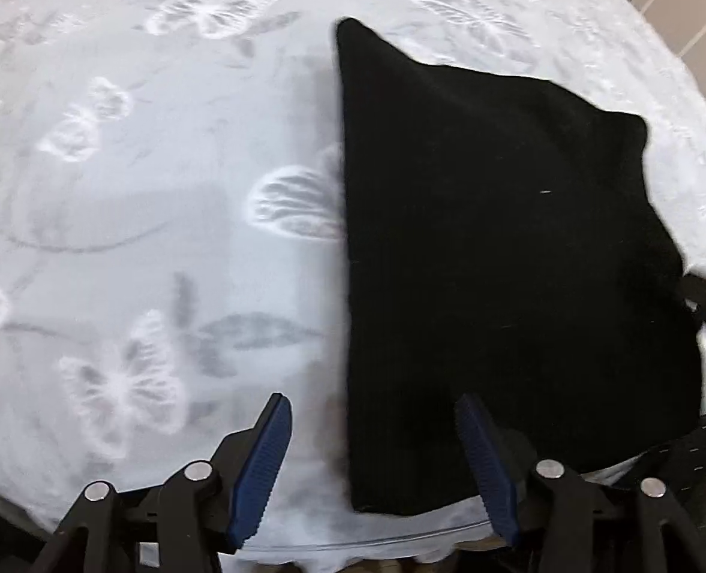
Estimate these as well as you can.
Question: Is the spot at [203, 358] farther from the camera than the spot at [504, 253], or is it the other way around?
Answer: The spot at [504, 253] is further away.

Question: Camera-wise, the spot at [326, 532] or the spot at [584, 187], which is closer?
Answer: The spot at [326, 532] is in front.

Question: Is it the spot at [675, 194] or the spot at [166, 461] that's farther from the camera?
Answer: Looks like the spot at [675, 194].

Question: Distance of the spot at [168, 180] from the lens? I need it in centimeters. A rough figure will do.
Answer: Estimated at 18 cm.

